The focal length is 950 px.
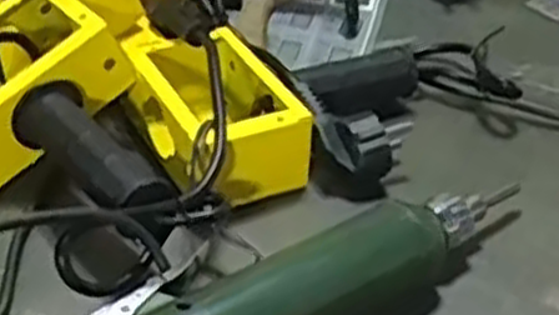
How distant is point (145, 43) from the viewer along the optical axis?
0.516m

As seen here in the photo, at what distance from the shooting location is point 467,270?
441 mm

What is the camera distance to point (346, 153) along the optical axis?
1.554 ft

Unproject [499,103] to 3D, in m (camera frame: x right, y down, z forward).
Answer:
(0.124, -0.031, 0.537)

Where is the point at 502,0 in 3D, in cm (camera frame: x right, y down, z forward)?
(15.0, -10.6, 64.5)

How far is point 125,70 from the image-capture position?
1.592 feet

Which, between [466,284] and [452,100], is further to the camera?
[452,100]

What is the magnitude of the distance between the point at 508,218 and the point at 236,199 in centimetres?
13.5

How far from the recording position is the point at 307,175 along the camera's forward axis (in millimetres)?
484

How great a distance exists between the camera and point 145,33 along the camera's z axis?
0.524 m

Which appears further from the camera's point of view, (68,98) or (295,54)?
(295,54)

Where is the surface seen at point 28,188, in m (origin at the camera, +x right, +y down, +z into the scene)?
(-0.121, 0.015, 0.461)

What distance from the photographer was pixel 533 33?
2.000 ft

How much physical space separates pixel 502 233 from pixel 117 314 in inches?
7.86

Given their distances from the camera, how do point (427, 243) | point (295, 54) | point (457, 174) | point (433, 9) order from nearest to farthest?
point (427, 243)
point (457, 174)
point (295, 54)
point (433, 9)

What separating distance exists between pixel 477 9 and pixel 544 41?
0.055 metres

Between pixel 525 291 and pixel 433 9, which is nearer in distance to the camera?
pixel 525 291

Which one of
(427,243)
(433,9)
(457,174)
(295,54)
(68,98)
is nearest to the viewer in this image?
(427,243)

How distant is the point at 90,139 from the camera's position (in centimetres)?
43.1

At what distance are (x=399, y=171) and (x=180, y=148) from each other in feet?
0.388

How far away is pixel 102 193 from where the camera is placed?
407 millimetres

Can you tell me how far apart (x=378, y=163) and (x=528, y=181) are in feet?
0.280

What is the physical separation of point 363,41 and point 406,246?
0.224 meters
